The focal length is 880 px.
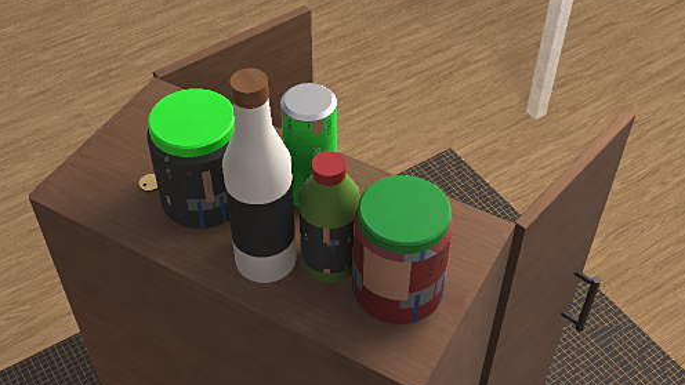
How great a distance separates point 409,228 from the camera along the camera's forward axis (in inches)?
29.30

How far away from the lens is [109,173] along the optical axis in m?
0.948

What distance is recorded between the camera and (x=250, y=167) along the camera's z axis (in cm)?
74.1

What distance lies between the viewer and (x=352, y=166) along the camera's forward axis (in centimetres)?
95.6

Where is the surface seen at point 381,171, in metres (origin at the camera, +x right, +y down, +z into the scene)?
(0.042, -0.022, 0.951)

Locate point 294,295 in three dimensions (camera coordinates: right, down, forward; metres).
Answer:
(-0.045, 0.098, 0.842)

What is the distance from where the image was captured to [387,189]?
77.3cm

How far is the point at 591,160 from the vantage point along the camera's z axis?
96.5cm

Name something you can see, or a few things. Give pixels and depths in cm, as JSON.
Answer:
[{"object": "bottle", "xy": [327, 218], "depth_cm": 78.2}, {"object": "can", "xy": [307, 129], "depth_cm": 82.2}, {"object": "jar", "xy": [191, 155], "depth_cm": 81.5}]

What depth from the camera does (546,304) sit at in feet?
3.799

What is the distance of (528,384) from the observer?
4.428ft
